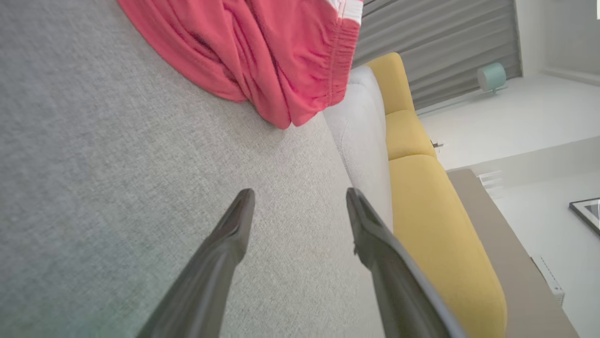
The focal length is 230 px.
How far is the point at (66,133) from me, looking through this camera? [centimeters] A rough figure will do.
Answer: 9
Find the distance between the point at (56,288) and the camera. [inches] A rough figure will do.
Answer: 3
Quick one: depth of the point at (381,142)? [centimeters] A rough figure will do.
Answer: 126
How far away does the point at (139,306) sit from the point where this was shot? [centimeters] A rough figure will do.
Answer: 10
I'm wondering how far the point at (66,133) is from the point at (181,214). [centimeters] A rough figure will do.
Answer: 6
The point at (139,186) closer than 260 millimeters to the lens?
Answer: Yes
